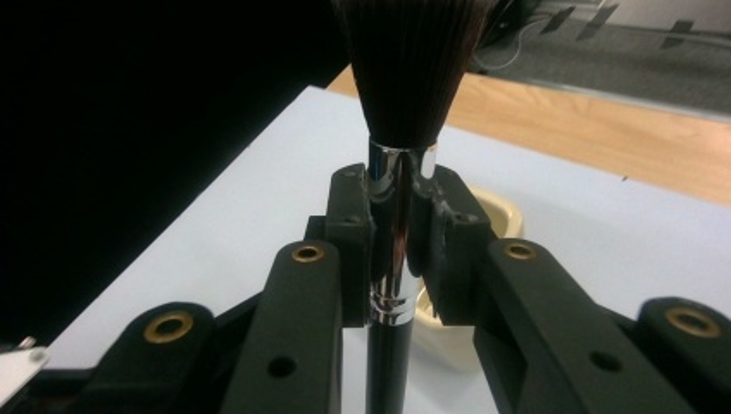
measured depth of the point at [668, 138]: 13.1 inches
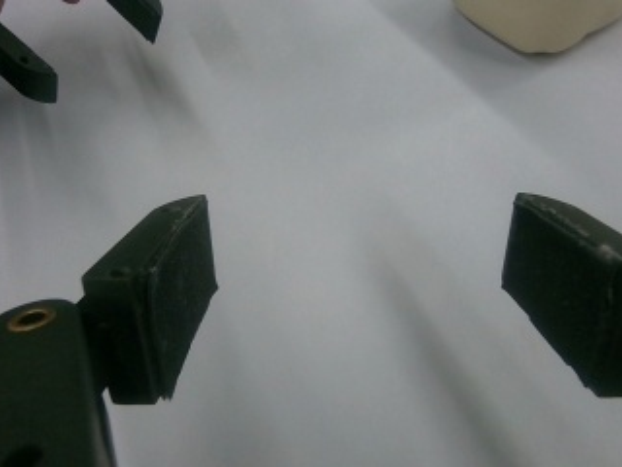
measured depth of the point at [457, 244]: 6.8 inches
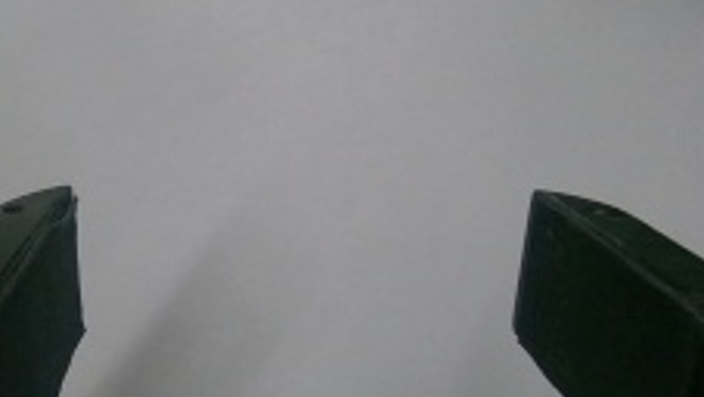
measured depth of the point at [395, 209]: 7.3 inches
